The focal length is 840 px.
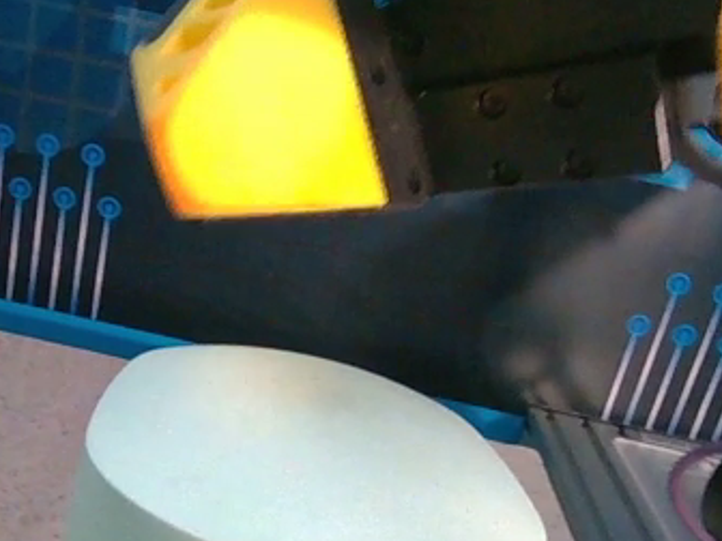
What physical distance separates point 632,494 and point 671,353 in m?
0.140

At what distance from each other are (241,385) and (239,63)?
2.86 inches

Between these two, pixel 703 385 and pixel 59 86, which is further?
pixel 703 385

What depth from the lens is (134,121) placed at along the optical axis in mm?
632

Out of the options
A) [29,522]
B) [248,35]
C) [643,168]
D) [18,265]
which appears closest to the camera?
[248,35]

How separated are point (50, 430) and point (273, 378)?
0.449 metres

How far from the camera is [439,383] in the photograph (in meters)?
0.696

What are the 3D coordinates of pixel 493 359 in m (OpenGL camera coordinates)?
(0.105, -0.072, -0.683)

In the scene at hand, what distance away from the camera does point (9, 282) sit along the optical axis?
668mm

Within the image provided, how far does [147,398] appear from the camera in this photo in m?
0.075

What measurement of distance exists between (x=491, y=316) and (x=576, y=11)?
521 millimetres

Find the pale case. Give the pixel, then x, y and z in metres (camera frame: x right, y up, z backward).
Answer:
[299, 479], at (-0.005, -0.016, -0.063)

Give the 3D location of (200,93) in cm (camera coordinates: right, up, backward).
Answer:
(-2.5, 2.8, -13.0)

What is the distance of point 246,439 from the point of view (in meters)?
0.069

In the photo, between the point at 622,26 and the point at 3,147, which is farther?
the point at 3,147

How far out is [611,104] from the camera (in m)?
0.164

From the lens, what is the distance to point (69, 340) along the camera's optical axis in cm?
65.0

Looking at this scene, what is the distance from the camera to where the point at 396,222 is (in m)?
0.652
